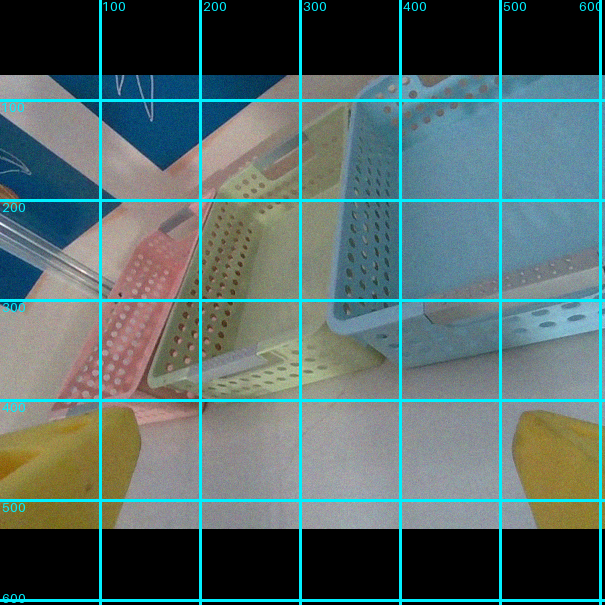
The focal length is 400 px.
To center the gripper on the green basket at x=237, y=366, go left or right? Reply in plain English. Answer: The green basket at x=237, y=366? left.
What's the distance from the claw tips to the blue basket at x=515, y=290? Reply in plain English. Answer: Looks like 0.129 metres.
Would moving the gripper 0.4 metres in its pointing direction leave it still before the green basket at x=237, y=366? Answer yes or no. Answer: No.
